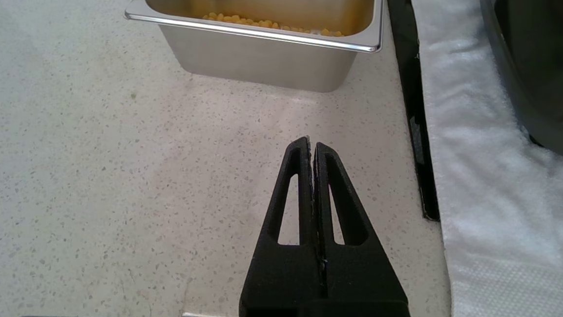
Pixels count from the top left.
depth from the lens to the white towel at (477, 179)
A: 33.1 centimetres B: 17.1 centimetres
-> A: 33.1 centimetres
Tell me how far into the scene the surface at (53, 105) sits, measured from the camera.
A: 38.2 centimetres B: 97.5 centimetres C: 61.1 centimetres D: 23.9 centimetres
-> A: 38.2 centimetres
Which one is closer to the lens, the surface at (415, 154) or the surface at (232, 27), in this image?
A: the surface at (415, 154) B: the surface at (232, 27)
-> B: the surface at (232, 27)
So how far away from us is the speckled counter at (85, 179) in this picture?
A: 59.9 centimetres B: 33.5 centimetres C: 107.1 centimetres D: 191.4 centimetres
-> B: 33.5 centimetres
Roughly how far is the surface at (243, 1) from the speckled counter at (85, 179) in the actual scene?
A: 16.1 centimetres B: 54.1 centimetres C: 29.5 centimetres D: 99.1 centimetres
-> C: 29.5 centimetres
